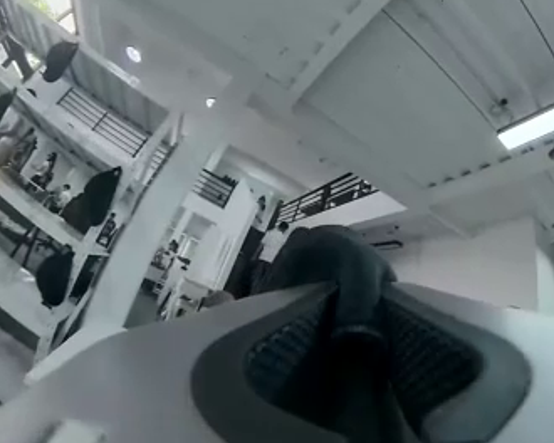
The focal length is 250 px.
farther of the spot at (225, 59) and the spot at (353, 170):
the spot at (353, 170)
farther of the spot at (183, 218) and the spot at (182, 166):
the spot at (183, 218)
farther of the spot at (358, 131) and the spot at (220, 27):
the spot at (358, 131)
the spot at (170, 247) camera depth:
696 cm
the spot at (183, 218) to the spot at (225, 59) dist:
601 cm
